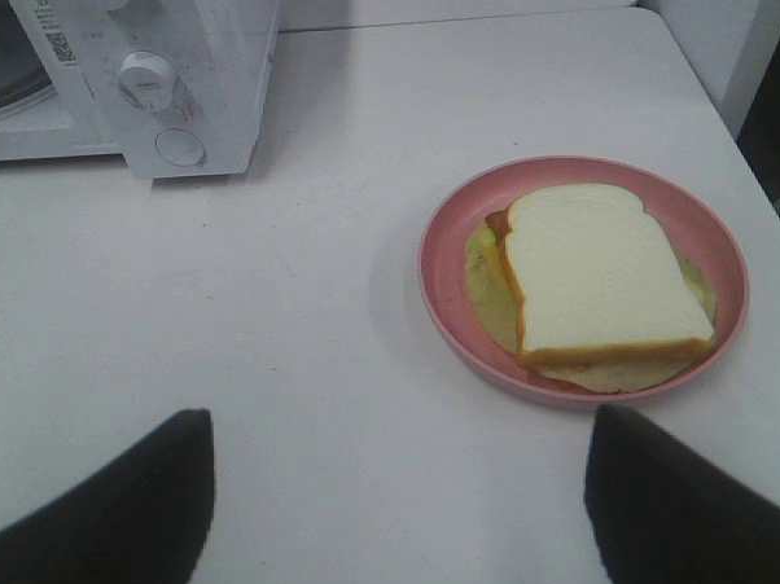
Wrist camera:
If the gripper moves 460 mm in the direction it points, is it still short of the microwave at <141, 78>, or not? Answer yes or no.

No

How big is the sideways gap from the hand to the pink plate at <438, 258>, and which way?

3.3 cm right

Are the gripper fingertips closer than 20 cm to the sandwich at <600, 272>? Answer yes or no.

No

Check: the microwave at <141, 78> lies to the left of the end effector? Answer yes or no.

Yes

